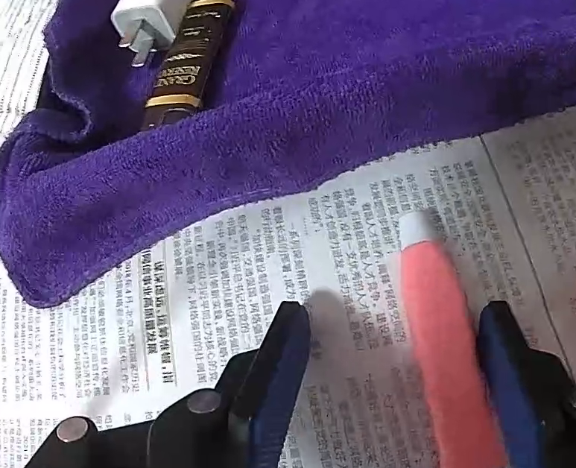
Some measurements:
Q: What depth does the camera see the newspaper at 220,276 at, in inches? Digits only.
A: 5.6
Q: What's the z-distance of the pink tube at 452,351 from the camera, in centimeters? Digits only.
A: 10.4
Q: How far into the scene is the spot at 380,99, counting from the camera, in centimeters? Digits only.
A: 12.0
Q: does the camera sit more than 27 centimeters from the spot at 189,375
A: no
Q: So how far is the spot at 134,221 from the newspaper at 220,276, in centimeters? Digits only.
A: 3.4
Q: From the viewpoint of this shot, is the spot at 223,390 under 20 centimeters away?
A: yes
